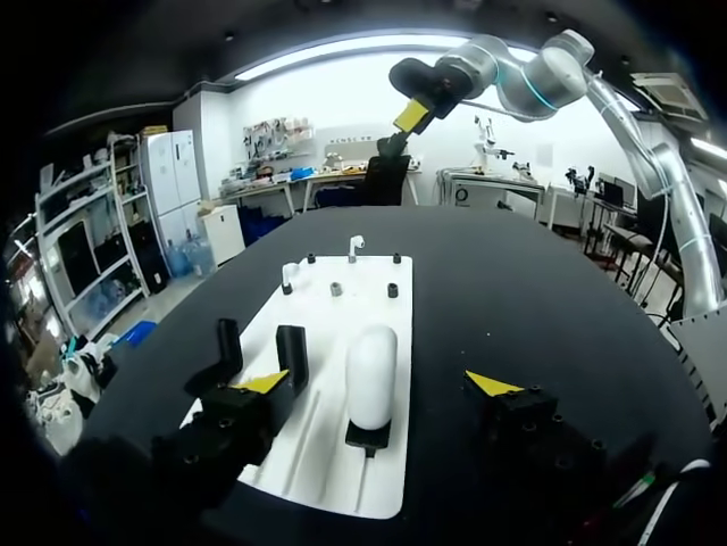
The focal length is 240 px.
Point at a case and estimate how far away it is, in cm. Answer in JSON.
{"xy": [372, 377], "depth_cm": 10.1}
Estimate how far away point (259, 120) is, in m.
2.562
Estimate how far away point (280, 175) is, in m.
2.619
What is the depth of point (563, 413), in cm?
11.7
